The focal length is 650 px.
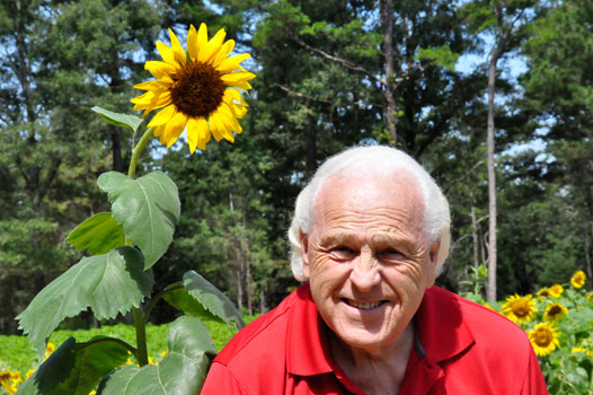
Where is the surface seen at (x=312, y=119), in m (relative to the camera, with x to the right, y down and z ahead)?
(0.56, -2.71, 22.52)

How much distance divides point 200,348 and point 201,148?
0.57m

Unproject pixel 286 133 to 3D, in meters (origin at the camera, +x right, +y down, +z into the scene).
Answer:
(-0.35, -2.29, 23.40)

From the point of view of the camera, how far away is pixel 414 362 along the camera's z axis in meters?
1.83

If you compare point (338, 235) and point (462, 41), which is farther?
point (462, 41)

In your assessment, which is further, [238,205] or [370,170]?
[238,205]

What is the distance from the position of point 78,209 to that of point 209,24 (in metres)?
12.1

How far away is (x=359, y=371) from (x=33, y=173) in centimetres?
2440

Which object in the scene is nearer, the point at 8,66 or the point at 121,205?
the point at 121,205

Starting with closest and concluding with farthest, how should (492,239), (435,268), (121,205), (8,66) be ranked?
(121,205) < (435,268) < (492,239) < (8,66)

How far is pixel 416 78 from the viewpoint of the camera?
23.2 metres

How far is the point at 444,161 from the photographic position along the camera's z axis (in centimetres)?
2645

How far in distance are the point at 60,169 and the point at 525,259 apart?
94.0 feet

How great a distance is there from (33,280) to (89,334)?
19.3 meters

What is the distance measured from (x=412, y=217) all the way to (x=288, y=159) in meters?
23.5

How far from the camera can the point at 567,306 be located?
4.69 m

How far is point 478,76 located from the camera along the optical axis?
952 inches

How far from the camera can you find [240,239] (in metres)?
22.2

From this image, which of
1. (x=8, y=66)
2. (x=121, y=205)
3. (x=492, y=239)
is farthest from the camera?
(x=8, y=66)

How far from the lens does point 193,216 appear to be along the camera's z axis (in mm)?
24327

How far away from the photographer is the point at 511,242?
3969 centimetres

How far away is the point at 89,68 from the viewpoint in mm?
20995

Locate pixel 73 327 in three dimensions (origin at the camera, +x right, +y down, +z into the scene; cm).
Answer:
(-882, 516, 2563)
